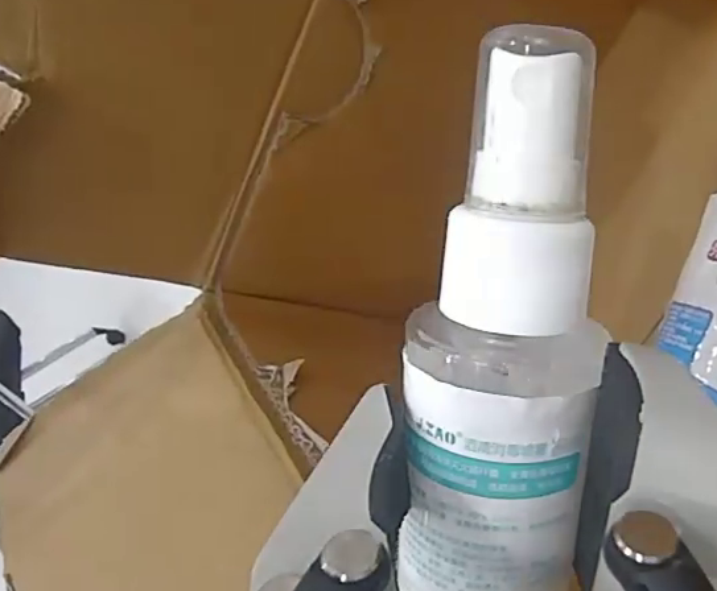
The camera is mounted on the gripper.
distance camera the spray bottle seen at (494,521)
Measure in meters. around 0.108 meters
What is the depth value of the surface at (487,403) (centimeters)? around 10.3 centimeters
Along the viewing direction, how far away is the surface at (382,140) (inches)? around 12.0 inches
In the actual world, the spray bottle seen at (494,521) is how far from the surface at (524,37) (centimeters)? around 8.1 centimeters
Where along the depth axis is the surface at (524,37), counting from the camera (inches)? around 4.1 inches
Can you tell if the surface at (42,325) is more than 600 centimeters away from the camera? no
